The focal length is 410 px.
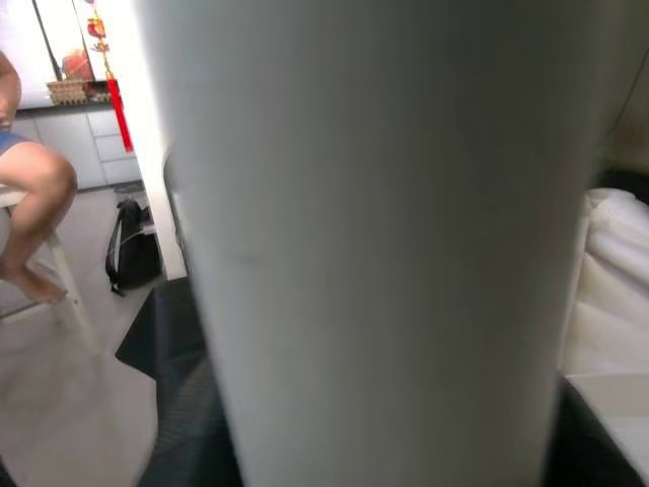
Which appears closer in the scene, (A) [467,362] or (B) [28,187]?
(A) [467,362]

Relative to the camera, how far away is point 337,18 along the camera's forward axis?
0.045 meters

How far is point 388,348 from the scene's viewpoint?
56 millimetres

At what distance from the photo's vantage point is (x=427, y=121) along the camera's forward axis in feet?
0.155

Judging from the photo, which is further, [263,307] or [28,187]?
[28,187]

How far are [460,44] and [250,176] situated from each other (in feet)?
0.096

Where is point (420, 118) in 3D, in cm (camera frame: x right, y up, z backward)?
(1.1, 1.4, -4.7)

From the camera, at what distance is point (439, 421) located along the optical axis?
6.0cm

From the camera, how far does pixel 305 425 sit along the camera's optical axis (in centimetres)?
6.2

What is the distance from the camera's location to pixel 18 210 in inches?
37.49

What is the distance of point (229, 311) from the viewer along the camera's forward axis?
0.063 metres

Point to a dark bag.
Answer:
(133, 255)

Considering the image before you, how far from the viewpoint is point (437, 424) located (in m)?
0.060

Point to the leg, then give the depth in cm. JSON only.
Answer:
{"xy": [375, 245], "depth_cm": 5.2}

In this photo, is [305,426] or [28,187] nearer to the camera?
[305,426]

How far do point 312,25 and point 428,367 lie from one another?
0.046 metres

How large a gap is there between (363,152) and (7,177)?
114.6cm

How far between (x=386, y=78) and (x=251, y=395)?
0.050 meters

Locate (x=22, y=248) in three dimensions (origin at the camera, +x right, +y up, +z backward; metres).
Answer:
(-0.748, -0.022, -1.003)
